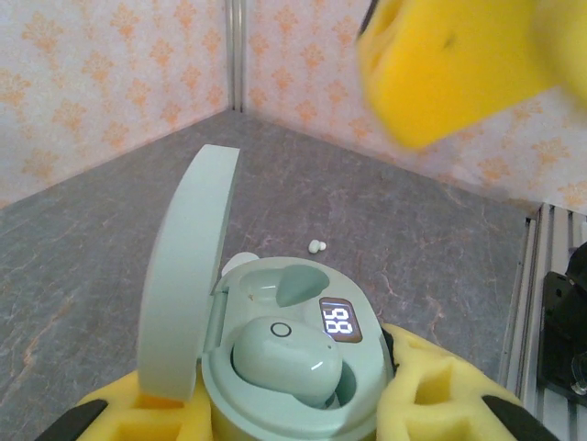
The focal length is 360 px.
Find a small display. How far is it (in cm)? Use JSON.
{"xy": [339, 319], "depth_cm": 8.3}
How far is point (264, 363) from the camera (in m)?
0.064
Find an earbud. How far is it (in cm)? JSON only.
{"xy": [286, 356], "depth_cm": 6.5}
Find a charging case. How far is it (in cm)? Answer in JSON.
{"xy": [194, 314], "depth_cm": 5.6}
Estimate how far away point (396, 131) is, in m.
0.076
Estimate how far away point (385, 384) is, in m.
0.070
